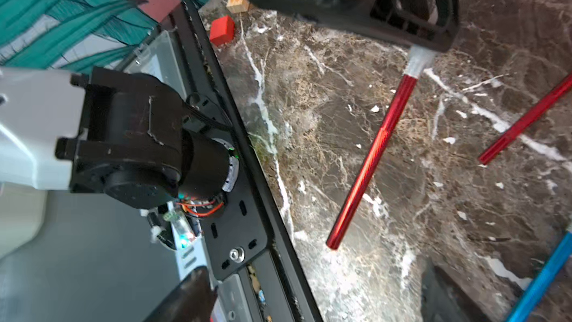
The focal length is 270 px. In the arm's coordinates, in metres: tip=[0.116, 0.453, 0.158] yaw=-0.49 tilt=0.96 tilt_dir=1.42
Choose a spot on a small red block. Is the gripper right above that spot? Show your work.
Small red block: at (221, 31)
Spot straight below the gripper: (392, 264)
Offset right in the picture ≈ -0.199 m
Offset up in the picture ≈ 0.265 m
Picture right, in the arm's axes = (cos(yaw), sin(yaw)) = (cos(-0.49), sin(-0.49)) = (0.882, -0.471)
Picture up, in the arm's axes = (-sin(yaw), cos(yaw)) = (0.471, 0.882)
Move = offset right * picture right + offset up * picture up = -0.199 * (0.882, -0.471) + 0.265 * (0.471, 0.882) = (-0.051, 0.327) m
Target = tip + move = (0.116, 0.453) + (-0.051, 0.327) = (0.065, 0.780) m
Distance to move = sqrt((-0.051)^2 + 0.327^2) = 0.331 m
Lined up (within 0.02 m)? 0.331 >= 0.02, so no
